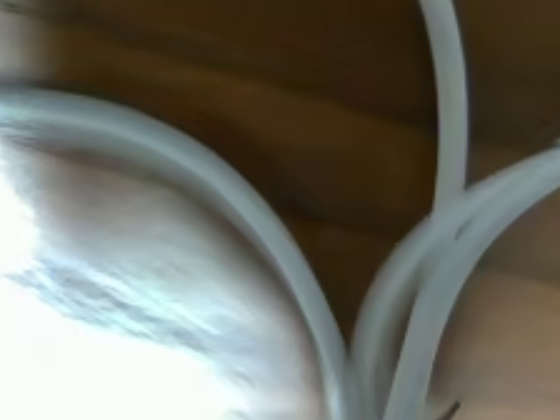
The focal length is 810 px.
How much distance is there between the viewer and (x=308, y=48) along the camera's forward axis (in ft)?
0.276

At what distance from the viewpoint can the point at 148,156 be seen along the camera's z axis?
88 millimetres

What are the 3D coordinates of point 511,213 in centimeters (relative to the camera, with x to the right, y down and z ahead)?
(2.8, 0.0, 9.5)

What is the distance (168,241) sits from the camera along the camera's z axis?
0.304 ft

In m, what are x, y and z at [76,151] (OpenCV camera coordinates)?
(-0.021, -0.006, 0.087)

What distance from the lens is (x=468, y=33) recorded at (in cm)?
8.4

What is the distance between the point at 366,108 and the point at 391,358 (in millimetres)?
34

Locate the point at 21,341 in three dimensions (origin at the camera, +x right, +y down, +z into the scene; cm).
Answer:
(-3.0, 1.5, 9.7)

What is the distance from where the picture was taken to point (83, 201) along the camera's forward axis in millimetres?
90

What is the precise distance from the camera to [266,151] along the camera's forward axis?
0.292 feet

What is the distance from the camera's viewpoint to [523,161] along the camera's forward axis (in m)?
0.092

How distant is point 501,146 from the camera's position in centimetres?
9.1

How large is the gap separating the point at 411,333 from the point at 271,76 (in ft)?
0.126

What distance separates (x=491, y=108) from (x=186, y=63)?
0.109 feet

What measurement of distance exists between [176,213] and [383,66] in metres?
0.028

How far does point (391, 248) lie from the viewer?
9.6 cm

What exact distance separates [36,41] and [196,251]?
2.8 centimetres
